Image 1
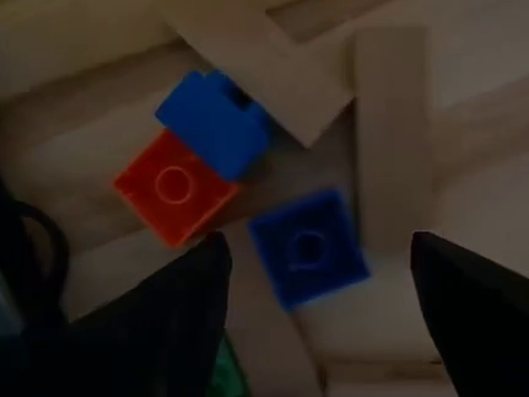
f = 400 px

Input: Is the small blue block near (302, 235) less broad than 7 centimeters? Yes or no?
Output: yes
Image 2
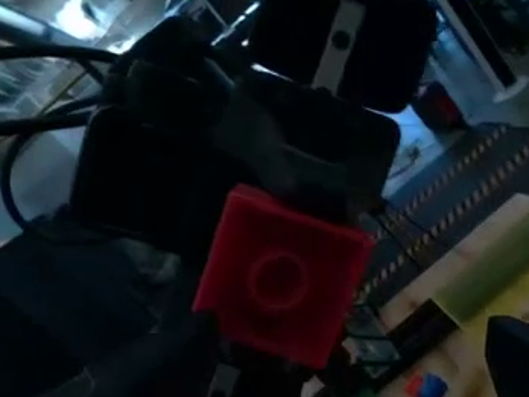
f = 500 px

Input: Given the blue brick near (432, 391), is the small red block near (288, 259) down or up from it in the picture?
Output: up
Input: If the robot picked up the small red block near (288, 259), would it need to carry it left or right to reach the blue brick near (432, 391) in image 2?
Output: right
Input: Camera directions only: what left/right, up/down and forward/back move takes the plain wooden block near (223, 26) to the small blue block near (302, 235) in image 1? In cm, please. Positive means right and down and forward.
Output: 3, 7, 0
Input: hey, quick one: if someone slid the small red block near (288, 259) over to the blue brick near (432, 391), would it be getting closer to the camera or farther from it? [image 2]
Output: farther
